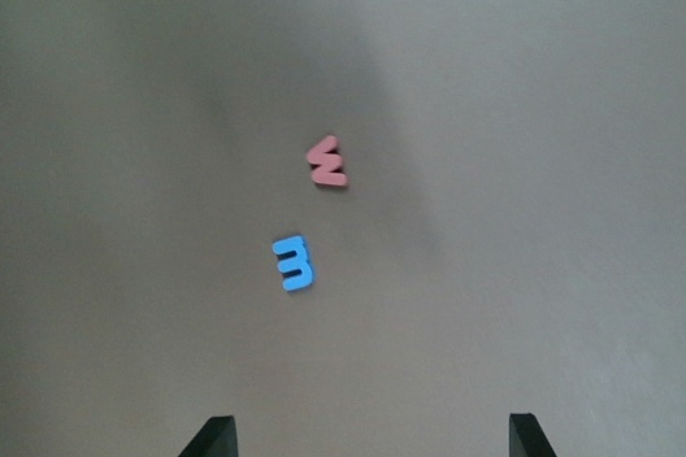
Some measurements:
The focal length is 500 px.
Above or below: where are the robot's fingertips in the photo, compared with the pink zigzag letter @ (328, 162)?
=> below
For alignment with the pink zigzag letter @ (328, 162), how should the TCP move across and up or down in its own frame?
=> left 4.3 centimetres, then up 9.3 centimetres
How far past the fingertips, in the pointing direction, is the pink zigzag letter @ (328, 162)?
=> 20.6 centimetres
